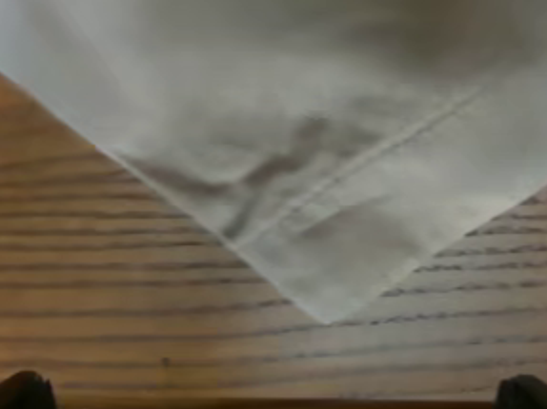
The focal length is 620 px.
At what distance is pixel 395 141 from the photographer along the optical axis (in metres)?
0.126

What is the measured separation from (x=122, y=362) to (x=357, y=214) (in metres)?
0.085

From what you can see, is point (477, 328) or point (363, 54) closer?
point (363, 54)

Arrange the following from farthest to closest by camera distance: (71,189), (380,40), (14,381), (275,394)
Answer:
(275,394)
(71,189)
(380,40)
(14,381)

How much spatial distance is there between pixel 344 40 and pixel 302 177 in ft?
0.103

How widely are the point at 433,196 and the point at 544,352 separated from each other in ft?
0.187

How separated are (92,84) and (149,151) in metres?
0.019

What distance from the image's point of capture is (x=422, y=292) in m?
0.152

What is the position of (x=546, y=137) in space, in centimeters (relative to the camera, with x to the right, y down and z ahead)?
(5.5, -1.4, 12.4)

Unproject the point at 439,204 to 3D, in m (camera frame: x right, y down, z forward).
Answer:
(0.036, 0.000, 0.135)

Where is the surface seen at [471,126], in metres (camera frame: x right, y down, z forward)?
(0.039, -0.016, 0.123)

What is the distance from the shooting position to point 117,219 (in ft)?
0.498

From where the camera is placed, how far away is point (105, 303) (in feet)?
0.548

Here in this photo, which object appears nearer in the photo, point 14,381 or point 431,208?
point 14,381

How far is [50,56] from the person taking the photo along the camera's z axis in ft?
0.417

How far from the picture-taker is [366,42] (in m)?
0.116

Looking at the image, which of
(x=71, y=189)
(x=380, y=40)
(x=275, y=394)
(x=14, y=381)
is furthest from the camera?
(x=275, y=394)

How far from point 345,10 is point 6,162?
8.8 cm

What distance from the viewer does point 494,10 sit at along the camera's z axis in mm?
110

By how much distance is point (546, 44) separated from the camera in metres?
0.112

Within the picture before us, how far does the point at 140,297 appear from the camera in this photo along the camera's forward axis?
16.5 centimetres

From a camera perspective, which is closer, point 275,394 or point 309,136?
point 309,136
